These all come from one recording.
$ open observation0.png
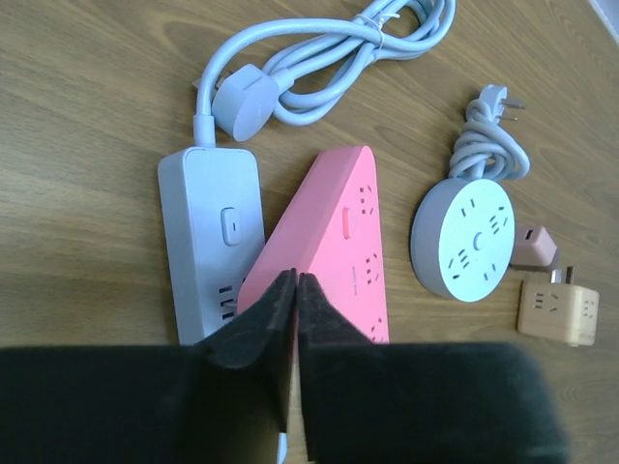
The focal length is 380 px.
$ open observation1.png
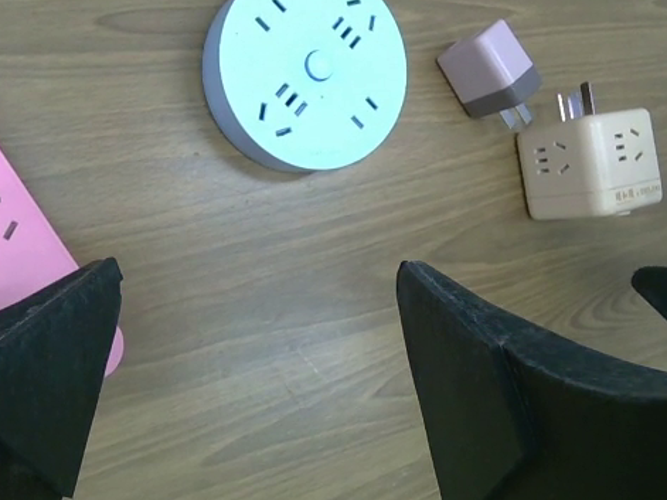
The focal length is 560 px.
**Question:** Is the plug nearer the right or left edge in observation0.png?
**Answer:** Right.

